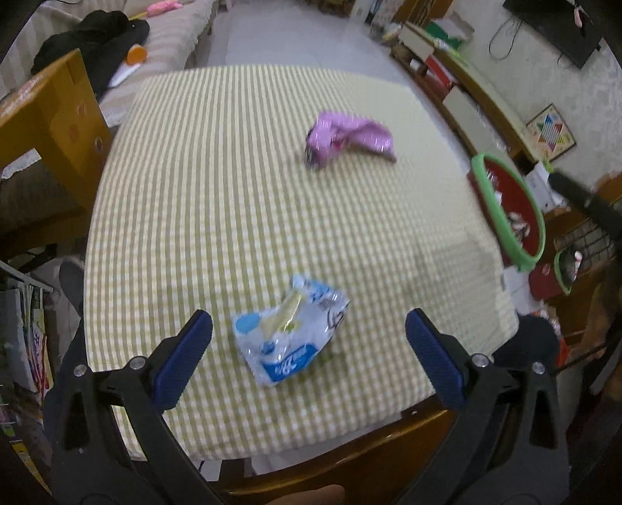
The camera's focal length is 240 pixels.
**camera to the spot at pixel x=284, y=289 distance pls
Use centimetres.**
Maybe 20.5 centimetres.

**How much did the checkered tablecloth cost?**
Can't tell the tablecloth's price from a photo.

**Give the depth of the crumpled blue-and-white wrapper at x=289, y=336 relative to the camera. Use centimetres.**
About 15.7 centimetres from the camera.

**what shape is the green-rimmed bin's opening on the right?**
rounded oval

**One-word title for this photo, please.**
Tabletop

